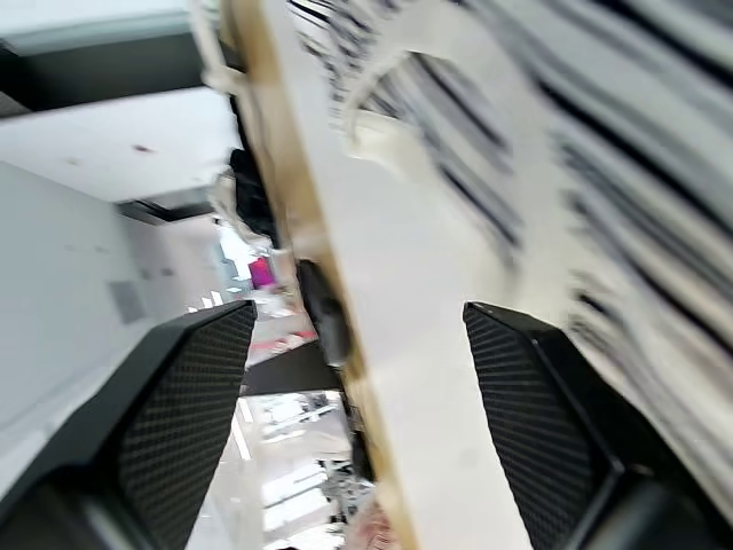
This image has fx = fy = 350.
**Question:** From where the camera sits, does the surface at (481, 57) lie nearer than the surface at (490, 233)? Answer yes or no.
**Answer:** yes

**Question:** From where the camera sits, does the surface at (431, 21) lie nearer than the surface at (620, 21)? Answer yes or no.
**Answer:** no

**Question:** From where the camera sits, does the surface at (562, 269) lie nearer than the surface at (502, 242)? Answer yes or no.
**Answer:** yes

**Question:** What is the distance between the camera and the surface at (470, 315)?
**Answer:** around 9.6 cm

